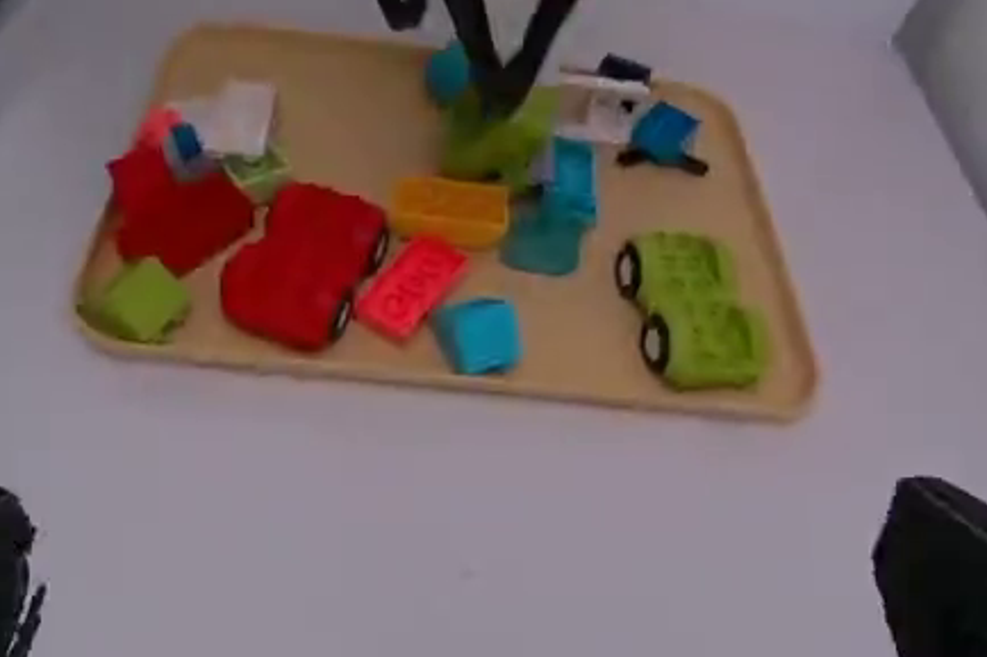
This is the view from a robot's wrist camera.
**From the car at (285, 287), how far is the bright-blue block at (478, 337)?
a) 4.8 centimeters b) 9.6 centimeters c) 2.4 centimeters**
b) 9.6 centimeters

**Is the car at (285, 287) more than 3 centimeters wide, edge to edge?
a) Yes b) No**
a) Yes

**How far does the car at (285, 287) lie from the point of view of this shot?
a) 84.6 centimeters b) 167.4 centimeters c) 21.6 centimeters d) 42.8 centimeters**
d) 42.8 centimeters

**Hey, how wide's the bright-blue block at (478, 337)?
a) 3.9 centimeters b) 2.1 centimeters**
a) 3.9 centimeters

